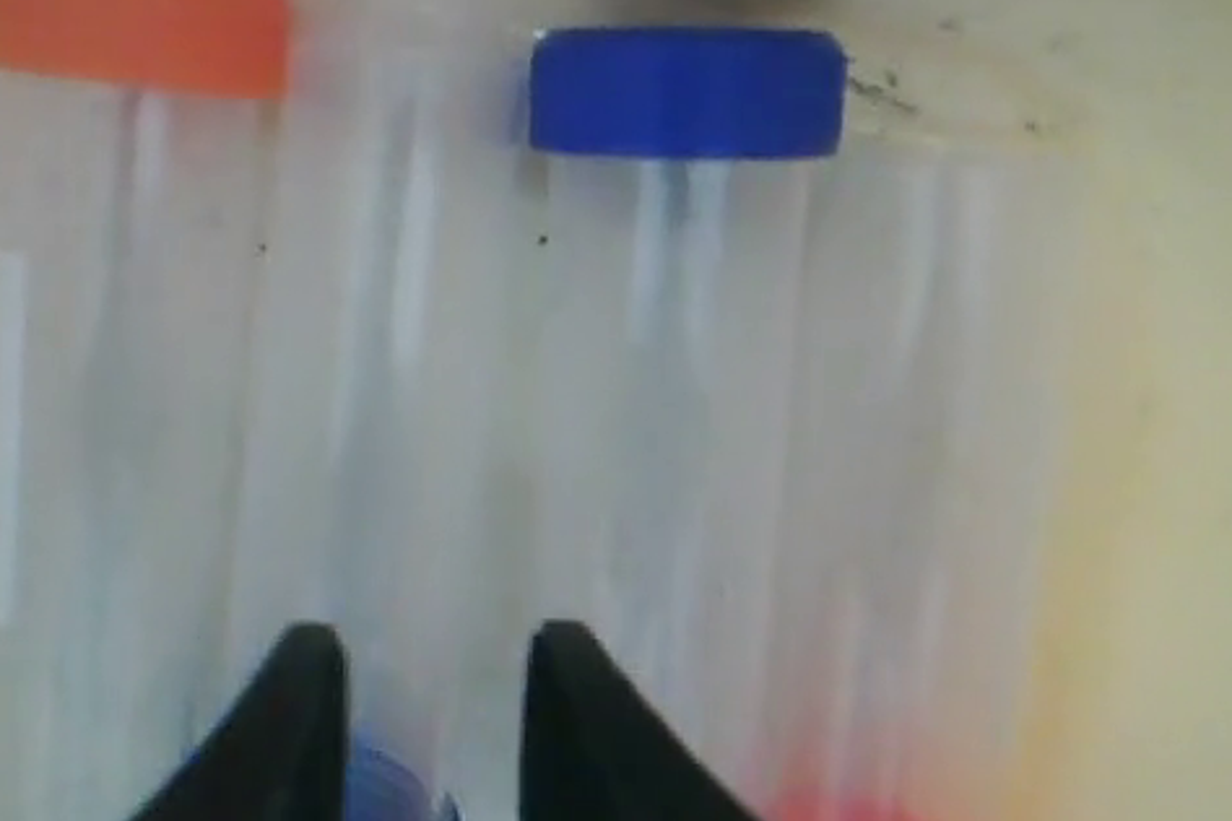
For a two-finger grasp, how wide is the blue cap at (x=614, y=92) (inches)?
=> 0.5 in
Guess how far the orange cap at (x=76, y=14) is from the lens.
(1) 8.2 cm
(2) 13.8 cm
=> 2
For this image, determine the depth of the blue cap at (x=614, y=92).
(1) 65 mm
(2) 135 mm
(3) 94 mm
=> 2
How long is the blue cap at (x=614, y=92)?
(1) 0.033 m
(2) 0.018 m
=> 1
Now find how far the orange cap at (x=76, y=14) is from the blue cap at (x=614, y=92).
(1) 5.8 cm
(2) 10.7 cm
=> 1
